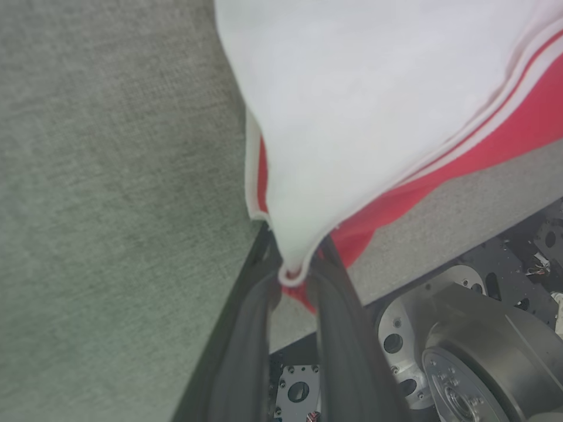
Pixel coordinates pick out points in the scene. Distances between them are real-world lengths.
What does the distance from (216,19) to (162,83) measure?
24mm

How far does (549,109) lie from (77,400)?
8.28 inches

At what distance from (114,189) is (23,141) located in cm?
2.5

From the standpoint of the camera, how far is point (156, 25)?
3.02 inches

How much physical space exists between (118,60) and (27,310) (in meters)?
0.08

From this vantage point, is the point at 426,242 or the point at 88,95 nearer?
the point at 88,95

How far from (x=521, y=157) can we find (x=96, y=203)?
0.537ft

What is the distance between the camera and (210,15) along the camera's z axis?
7.9cm

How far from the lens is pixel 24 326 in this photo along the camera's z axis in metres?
0.09

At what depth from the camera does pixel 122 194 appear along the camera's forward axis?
0.09 meters

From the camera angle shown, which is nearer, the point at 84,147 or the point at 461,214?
the point at 84,147

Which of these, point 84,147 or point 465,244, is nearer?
point 84,147

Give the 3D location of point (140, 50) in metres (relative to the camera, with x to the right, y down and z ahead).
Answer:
(-0.038, -0.043, 0.078)

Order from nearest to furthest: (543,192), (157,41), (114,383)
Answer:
(157,41)
(114,383)
(543,192)

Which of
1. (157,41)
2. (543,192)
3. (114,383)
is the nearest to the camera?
(157,41)

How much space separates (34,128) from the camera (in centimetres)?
7.7

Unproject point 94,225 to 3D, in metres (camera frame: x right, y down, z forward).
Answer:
(-0.054, 0.004, 0.086)

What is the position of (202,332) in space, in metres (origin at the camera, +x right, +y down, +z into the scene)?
(-0.027, 0.043, 0.103)

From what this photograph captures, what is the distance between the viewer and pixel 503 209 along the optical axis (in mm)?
122

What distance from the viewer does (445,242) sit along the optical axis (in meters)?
0.12

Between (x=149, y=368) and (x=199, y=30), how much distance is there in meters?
0.11

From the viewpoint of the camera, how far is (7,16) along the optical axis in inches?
2.75

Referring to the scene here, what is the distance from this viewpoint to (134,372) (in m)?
0.10
